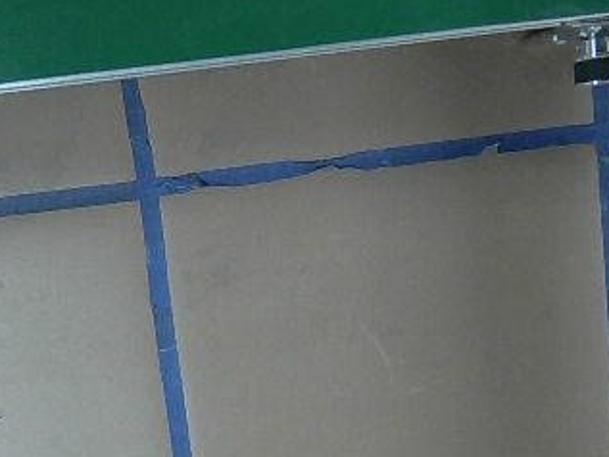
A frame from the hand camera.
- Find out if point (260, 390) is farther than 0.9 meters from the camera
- no
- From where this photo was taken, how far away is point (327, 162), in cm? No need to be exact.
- That's 46 centimeters.
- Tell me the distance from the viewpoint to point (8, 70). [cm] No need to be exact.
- It's 37 centimeters away.
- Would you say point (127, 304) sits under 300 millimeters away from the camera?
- no
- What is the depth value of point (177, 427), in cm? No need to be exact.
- I'd estimate 47 centimeters.
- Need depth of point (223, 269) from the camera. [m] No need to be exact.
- Looks like 0.46 meters.
